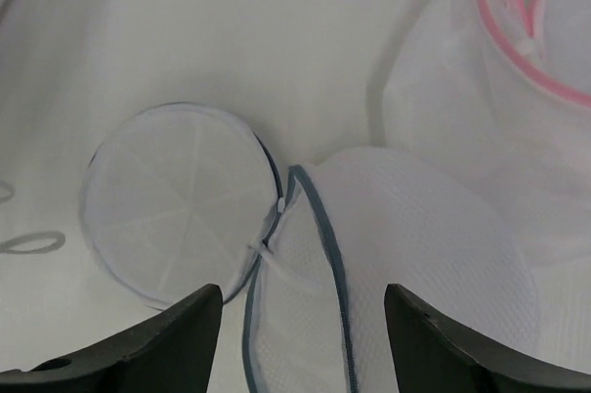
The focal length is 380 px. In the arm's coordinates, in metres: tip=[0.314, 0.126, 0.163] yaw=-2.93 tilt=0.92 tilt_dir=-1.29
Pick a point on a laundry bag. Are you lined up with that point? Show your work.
Laundry bag: pixel (503, 95)
Spot straight below the gripper: (322, 272)
Offset right in the image ≈ 0.118 m
Offset up in the image ≈ 0.116 m
Image right, in the arm's axes = (cos(yaw), sin(yaw)) = (cos(-2.93), sin(-2.93)) = (-0.978, -0.210)
Image up, in the arm's axes = (-sin(yaw), cos(yaw)) = (0.210, -0.978)
Move = offset right * image right + offset up * image up = 0.118 * (-0.978, -0.210) + 0.116 * (0.210, -0.978) = (-0.091, -0.138) m
Target = tip + move = (0.314, 0.126) + (-0.091, -0.138) = (0.223, -0.012) m
Distance to move = sqrt((-0.091)^2 + (-0.138)^2) = 0.165 m
Lined up (within 0.02 m)? 0.165 >= 0.02, so no
